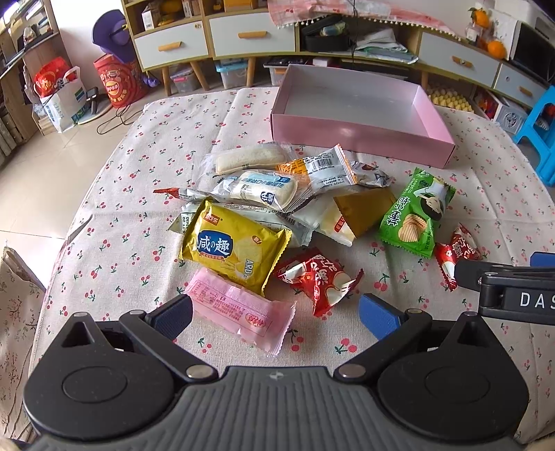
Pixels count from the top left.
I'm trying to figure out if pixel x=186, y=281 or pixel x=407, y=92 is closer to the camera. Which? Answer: pixel x=186, y=281
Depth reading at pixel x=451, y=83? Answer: 104.6 centimeters
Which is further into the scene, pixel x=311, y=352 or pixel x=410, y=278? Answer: pixel x=410, y=278
